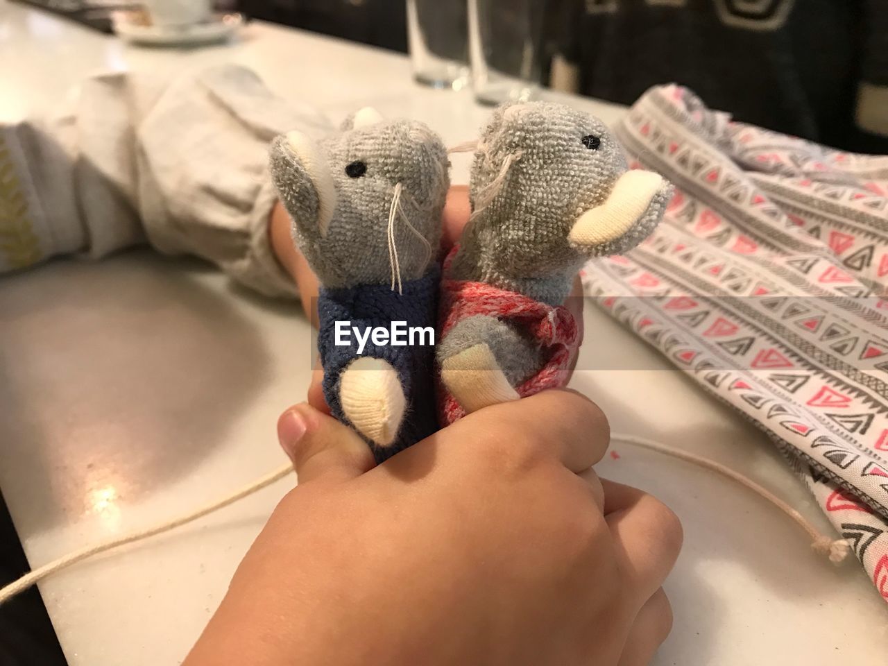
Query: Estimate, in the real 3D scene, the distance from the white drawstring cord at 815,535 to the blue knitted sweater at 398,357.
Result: Estimated: 153 millimetres.
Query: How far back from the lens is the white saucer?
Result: That's 807 millimetres.
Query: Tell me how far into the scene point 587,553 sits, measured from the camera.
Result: Approximately 229 millimetres.
